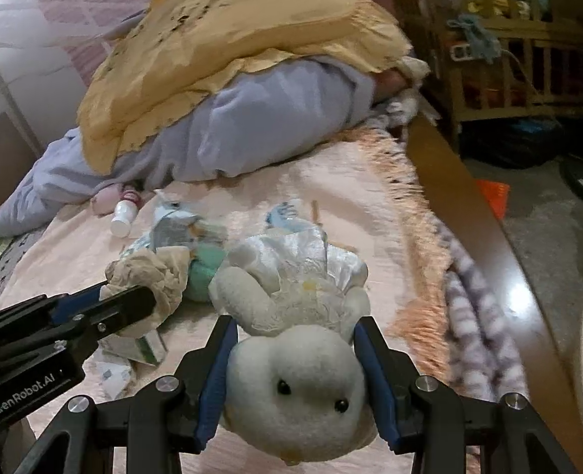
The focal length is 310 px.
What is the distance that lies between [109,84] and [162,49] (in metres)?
0.177

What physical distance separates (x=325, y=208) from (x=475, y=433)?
300 mm

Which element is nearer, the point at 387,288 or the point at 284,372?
the point at 284,372

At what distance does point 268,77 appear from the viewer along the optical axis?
1.217 ft

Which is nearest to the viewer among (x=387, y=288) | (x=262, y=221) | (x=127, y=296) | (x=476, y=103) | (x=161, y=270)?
(x=127, y=296)

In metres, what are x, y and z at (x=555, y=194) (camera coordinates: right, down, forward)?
(0.882, -0.148, 0.754)

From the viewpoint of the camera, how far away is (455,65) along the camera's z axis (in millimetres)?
721

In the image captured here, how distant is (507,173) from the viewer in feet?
2.932

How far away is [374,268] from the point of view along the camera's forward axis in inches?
10.61

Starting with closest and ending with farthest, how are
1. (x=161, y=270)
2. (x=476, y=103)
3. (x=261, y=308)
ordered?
(x=261, y=308)
(x=161, y=270)
(x=476, y=103)

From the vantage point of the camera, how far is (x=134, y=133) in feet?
1.727

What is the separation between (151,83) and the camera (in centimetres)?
44.3

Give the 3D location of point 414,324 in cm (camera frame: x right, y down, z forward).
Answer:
(8.8, 6.2, 20.3)

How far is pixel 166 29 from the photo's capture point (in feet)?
1.430

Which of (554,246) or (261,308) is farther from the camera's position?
(554,246)

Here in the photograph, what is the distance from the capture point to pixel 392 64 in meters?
0.356

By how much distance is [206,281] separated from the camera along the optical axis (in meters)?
0.302

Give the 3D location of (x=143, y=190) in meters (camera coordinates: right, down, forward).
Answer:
(-0.312, -0.099, 0.600)

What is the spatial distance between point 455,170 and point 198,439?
1.210 ft

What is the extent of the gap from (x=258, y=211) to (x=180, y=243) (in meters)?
0.133

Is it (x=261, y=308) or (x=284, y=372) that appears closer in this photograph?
(x=284, y=372)

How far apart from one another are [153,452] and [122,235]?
0.542m

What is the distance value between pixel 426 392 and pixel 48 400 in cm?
13.4
